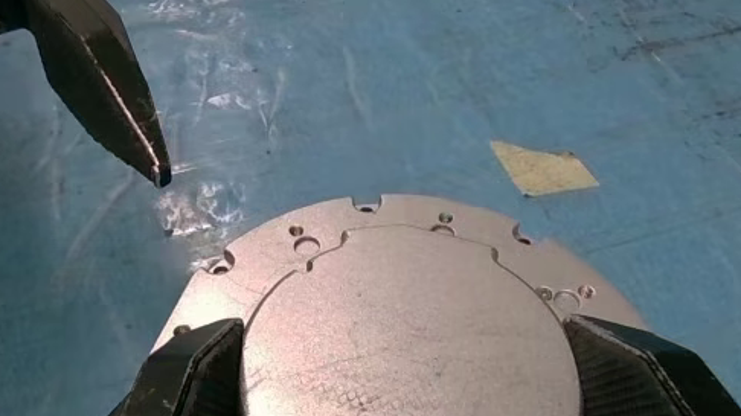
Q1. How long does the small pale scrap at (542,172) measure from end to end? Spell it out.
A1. Twenty-eight millimetres

